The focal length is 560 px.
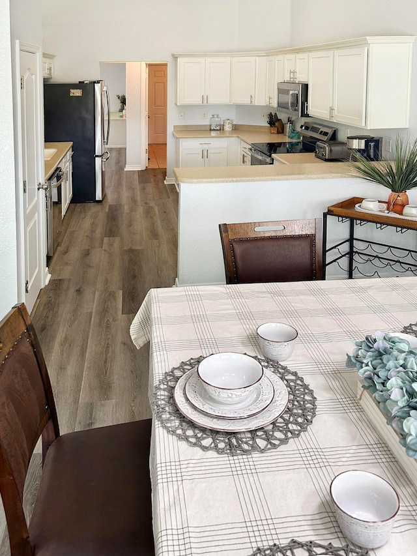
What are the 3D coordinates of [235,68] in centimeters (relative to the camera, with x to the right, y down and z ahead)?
(38, -298, 796)

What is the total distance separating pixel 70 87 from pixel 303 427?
6816 mm

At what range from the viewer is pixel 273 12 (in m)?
7.62

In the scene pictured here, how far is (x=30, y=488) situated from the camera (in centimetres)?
224

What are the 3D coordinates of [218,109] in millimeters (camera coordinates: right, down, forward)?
(156, -2595, 8633)

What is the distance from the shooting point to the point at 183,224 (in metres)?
3.86

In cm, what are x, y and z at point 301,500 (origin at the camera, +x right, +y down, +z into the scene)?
(17, 41, 102)

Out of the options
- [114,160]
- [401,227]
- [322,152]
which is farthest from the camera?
[114,160]

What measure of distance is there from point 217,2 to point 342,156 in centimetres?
414

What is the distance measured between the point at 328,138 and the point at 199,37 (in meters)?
3.48

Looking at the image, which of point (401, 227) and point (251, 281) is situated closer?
point (251, 281)

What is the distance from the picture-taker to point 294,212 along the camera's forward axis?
4.00 meters

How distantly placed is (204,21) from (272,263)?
6.77 m

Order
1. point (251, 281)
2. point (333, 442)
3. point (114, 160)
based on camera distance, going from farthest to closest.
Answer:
point (114, 160) → point (251, 281) → point (333, 442)

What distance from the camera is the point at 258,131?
8.35 metres

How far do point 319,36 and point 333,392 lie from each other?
19.2 ft

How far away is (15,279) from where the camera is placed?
3.23 m

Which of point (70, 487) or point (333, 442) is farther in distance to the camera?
point (70, 487)

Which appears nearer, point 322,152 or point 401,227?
point 401,227

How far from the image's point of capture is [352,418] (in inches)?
50.6

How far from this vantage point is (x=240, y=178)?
378 centimetres

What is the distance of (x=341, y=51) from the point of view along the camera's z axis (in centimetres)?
475

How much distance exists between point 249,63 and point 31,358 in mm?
7108
